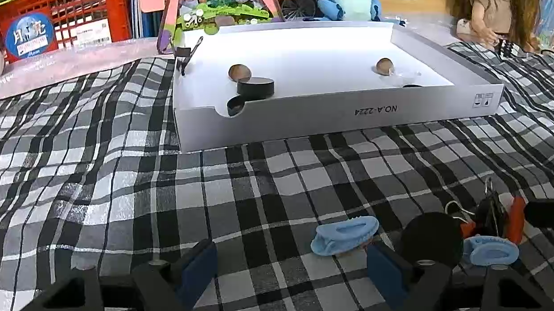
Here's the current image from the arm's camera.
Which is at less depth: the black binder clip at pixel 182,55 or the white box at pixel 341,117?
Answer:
The white box
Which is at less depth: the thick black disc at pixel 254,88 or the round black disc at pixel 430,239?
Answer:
The round black disc
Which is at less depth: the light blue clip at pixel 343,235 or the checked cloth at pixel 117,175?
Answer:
The light blue clip
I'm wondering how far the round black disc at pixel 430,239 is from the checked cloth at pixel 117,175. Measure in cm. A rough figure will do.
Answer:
19 cm
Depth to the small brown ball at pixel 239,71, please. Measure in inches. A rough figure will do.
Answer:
12 in
